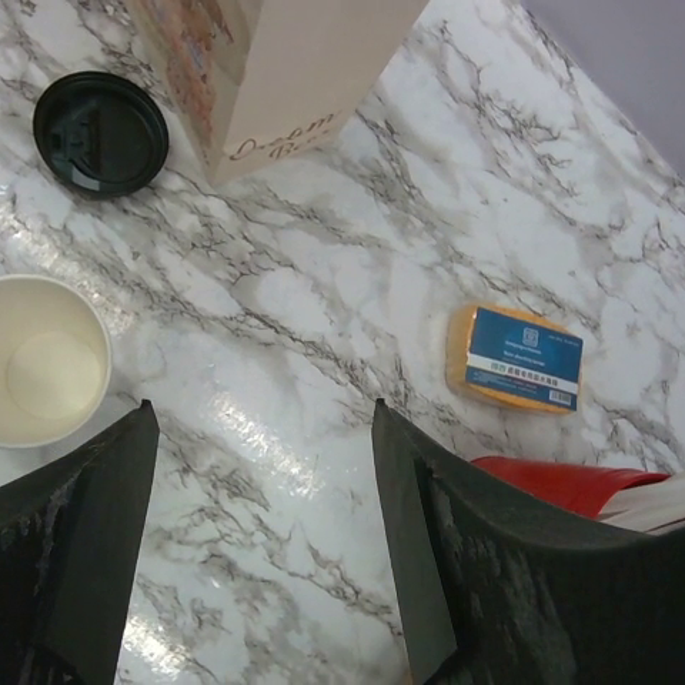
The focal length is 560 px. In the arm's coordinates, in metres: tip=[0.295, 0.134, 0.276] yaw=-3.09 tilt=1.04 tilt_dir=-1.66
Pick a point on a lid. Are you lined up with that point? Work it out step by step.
Lid: pixel (100, 129)
Where the gripper would land, going straight down: (190, 429)
Gap right in the picture ≈ -0.069 m
Gap up in the picture ≈ 0.217 m
Picture right, in the arm's axes = (cos(yaw), sin(yaw)) = (cos(-3.09), sin(-3.09)) = (-0.999, -0.052)
Picture up, in the arm's axes = (-sin(yaw), cos(yaw)) = (0.052, -0.999)
Move = gap right × picture right + gap up × picture up = -0.069 × (-0.999, -0.052) + 0.217 × (0.052, -0.999) = (0.080, -0.213) m
New position = tip + move = (0.295, 0.134) + (0.080, -0.213) = (0.375, -0.079) m
Length of the move = √(0.080² + (-0.213)²) = 0.228 m
Lined up (within 0.02 m)? 0.228 ≥ 0.02, so no
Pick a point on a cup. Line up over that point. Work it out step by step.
Cup: pixel (20, 346)
Where the gripper would land, going straight down: (190, 429)
Gap right in the picture ≈ -0.116 m
Gap up in the picture ≈ 0.057 m
Picture right, in the arm's axes = (cos(yaw), sin(yaw)) = (cos(-3.09), sin(-3.09)) = (-0.999, -0.052)
Picture up, in the arm's axes = (-sin(yaw), cos(yaw)) = (0.052, -0.999)
Move = gap right × picture right + gap up × picture up = -0.116 × (-0.999, -0.052) + 0.057 × (0.052, -0.999) = (0.119, -0.051) m
New position = tip + move = (0.295, 0.134) + (0.119, -0.051) = (0.414, 0.083) m
Length of the move = √(0.119² + (-0.051)²) = 0.129 m
Lined up to begin with (within 0.02 m)? 0.129 ≥ 0.02, so no
